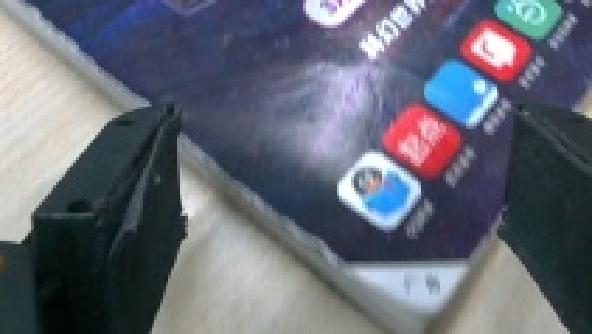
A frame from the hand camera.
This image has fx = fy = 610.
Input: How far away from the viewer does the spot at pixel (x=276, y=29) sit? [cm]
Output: 13.1 centimetres.
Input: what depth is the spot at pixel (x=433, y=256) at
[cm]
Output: 10.8 centimetres or so.
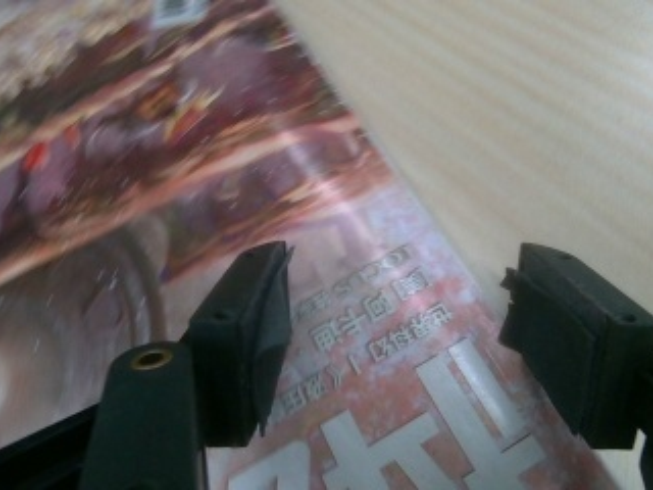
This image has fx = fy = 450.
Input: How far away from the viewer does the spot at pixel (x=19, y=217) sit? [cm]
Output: 12.8 centimetres.
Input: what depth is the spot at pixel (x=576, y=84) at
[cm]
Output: 13.5 centimetres or so.
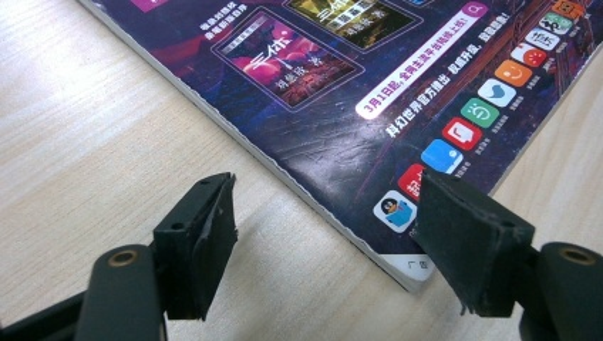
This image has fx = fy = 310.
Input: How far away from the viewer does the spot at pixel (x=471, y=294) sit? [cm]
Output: 6.9 centimetres.
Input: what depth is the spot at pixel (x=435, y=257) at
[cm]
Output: 8.3 centimetres or so.
